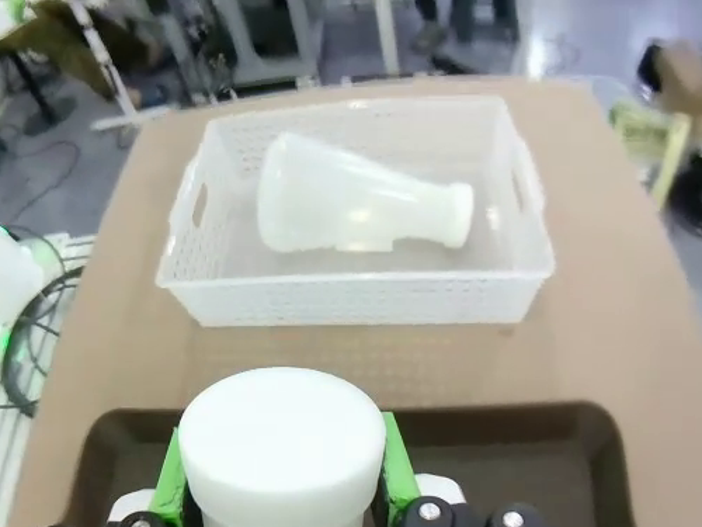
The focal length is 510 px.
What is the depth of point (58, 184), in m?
2.223
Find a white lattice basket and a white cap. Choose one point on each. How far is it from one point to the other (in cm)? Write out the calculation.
White lattice basket: at (494, 259), depth ~ 40.3 cm
White cap: at (280, 443), depth ~ 11.7 cm
Offset in the image plane ~ 20.4 cm
Depth offset = 40.3 - 11.7 = 28.6 cm
Total distance = sqrt(offset in the image plane**2 + depth offset**2) = sqrt(20.4**2 + 28.6**2) = 35.1 cm
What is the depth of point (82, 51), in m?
2.175
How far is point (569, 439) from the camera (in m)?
0.305
